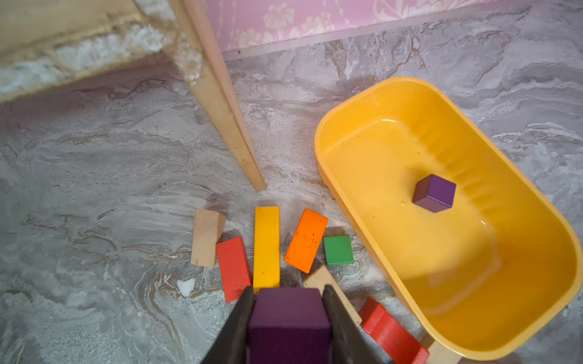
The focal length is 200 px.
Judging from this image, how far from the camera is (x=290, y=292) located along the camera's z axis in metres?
0.093

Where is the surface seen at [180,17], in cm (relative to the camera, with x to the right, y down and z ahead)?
(-3.9, -5.4, 7.3)

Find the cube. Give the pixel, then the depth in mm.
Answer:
(434, 192), 228 mm

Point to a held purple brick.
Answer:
(288,321)

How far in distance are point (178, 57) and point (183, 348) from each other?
268mm

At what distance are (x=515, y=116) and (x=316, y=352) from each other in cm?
40.9

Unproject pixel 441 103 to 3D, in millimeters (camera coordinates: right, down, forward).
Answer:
(172, -79, 231)

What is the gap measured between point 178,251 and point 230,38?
0.328 m

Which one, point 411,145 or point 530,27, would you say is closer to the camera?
point 411,145

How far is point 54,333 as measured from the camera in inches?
9.05

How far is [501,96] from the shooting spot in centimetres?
30.3

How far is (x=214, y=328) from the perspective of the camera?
22.6cm

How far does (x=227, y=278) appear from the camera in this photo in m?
0.227

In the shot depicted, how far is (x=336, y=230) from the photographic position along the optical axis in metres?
0.252

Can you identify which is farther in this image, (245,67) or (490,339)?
(245,67)

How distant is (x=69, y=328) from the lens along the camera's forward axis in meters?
0.231

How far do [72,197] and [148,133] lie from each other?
0.126 m

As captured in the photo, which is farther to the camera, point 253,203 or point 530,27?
point 530,27

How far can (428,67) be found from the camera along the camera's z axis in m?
0.324

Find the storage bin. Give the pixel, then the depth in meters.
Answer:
(394,151), 0.278 meters
